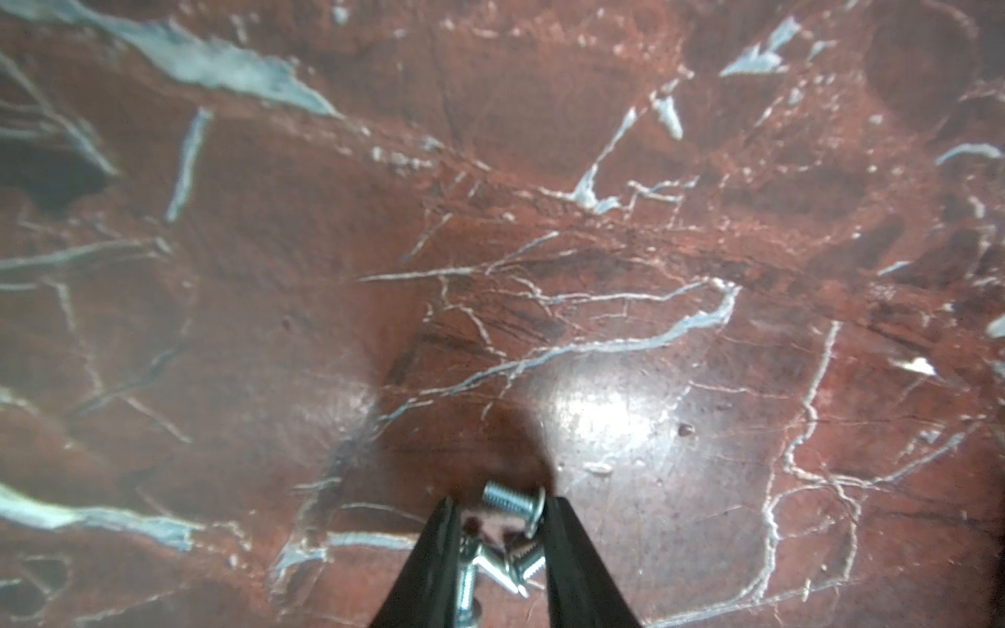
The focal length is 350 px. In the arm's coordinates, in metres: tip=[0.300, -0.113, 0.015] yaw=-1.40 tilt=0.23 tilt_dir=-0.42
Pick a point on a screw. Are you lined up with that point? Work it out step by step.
Screw: pixel (504, 498)
Spot straight below the gripper: (502, 509)
Gap right in the picture ~ 0.001 m
Gap up in the picture ~ 0.004 m
Picture right, in the arm's axes = (cos(yaw), sin(yaw)) = (cos(-1.40), sin(-1.40)) = (0.170, -0.985)
Picture up, in the arm's axes = (-sin(yaw), cos(yaw)) = (0.985, 0.170)
Move = gap right * picture right + gap up * picture up = 0.001 * (0.170, -0.985) + 0.004 * (0.985, 0.170) = (0.004, 0.000) m
Goal = tip + move = (0.300, -0.113) + (0.004, 0.000) = (0.304, -0.113) m
Length of the move = sqrt(0.004**2 + 0.000**2) = 0.004 m
Lined up (within 0.02 m)? 0.004 < 0.02, so yes
